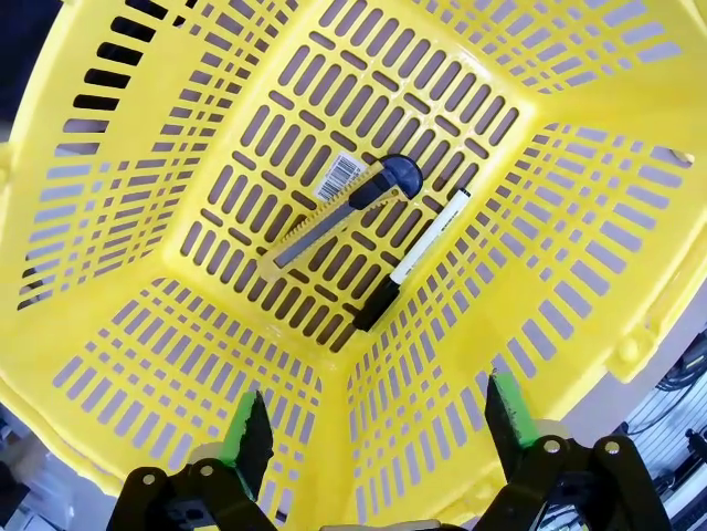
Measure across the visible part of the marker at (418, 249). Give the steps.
Actual size ≈ 13.8 cm
Endpoints: (357, 329), (465, 190)
Size in pixels = √((465 − 357)² + (329 − 190)²) = 176 px
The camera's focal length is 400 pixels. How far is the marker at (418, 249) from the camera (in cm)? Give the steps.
Distance = focal length × actual size / size in pixels = 400 × 13.8 / 176 = 31.4 cm
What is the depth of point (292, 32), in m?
0.254
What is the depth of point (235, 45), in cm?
21.1
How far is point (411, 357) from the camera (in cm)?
25.7
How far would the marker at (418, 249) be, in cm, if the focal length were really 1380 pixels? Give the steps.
Distance = focal length × actual size / size in pixels = 1380 × 13.8 / 176 = 108.2 cm
